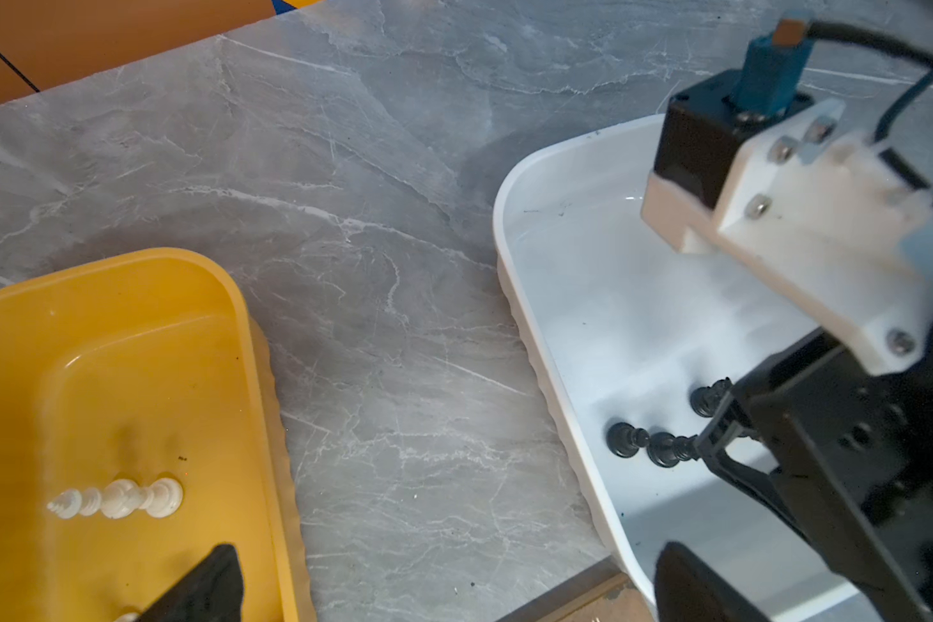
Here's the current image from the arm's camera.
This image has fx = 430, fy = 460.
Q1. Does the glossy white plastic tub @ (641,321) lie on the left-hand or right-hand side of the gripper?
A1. right

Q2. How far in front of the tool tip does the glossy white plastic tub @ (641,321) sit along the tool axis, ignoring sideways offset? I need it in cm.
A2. 19.7

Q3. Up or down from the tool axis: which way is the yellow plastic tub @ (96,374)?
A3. down

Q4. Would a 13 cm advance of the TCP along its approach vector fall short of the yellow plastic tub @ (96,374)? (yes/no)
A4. yes

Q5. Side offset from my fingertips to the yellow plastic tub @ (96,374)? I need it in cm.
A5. left by 21.9

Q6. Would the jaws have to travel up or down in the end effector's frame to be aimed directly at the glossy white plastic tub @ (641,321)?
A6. down

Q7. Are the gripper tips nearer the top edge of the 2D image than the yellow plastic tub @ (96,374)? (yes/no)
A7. no

